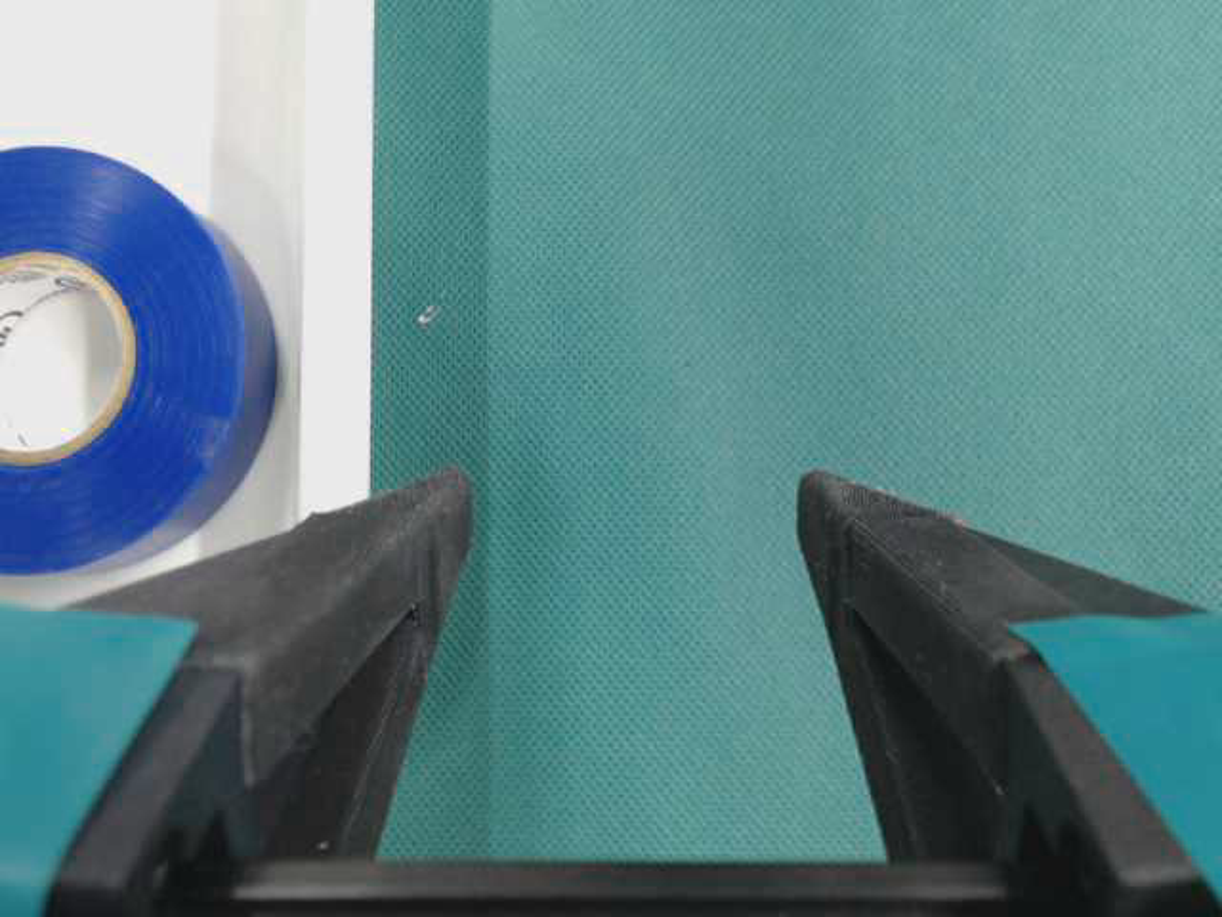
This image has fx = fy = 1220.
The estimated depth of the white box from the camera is 0.234 m.
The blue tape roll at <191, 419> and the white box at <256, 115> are 0.065 m apart.
